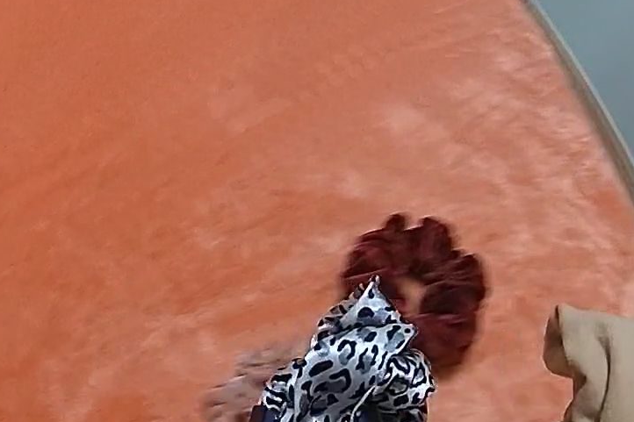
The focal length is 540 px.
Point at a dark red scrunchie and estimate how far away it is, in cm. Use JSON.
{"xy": [397, 253], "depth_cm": 26.2}
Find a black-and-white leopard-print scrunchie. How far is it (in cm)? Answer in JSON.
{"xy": [357, 361], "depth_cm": 11.7}
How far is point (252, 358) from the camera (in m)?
0.221
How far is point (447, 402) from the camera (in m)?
0.251
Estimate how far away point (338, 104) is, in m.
0.346
